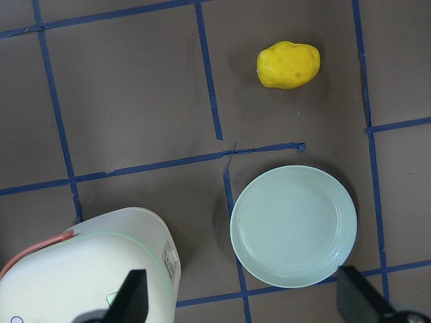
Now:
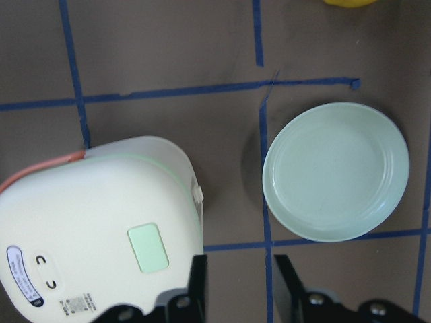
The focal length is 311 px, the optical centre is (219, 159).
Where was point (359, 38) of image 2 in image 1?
[299, 111]
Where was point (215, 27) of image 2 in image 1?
[180, 113]
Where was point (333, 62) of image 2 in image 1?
[280, 132]
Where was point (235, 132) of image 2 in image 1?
[205, 196]
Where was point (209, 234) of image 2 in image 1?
[191, 288]
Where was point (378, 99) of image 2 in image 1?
[323, 159]
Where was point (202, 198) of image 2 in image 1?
[176, 259]
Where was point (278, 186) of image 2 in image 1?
[246, 240]
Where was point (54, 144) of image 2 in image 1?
[51, 218]
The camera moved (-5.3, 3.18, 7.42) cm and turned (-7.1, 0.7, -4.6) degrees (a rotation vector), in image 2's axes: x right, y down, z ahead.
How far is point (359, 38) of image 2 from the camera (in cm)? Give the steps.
Same point in image 1: (299, 111)
Lens distortion: small
With the camera's turn undone = (299, 111) rotated by (7.1, -0.7, 4.6) degrees = (302, 77)
Parallax in x = 302 - 359 = -57 px
Pixels from centre = 302 - 219 = 83 px
Depth = (focal length * move right - pixels from centre * move ahead) / parallax = (311 * (-5.3) - 83 * 7.42) / (-57) = (-1648.3 - 615.86) / (-57) = -2264.16 / (-57) = 39.7 cm
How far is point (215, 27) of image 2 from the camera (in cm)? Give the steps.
Same point in image 1: (180, 113)
Lens distortion: small
With the camera's turn undone = (180, 113) rotated by (7.1, -0.7, 4.6) degrees = (181, 69)
Parallax in y = 69 - 27 = 42 px
Pixels from centre = 69 - 159 = -90 px
Depth = (focal length * move down - pixels from centre * move ahead) / parallax = (311 * 3.18 - (-90) * 7.42) / 42 = (988.98 - (-667.8)) / 42 = 1656.78 / 42 = 39.4 cm
